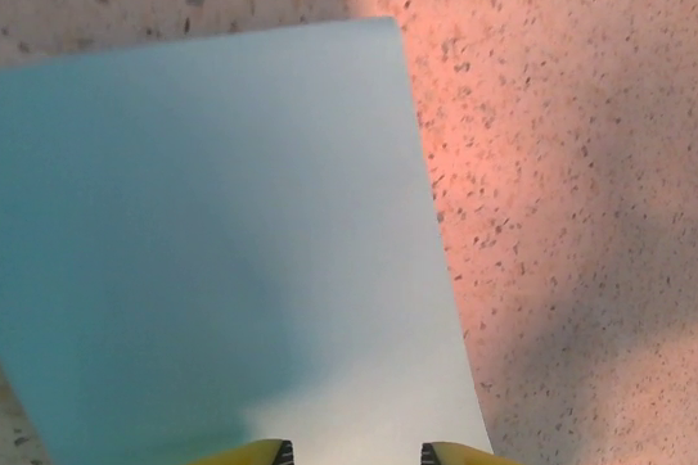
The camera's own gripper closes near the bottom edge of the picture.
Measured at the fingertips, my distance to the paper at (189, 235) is 2.1 inches.
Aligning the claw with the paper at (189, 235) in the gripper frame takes 1.3 inches left and 1.5 inches up.
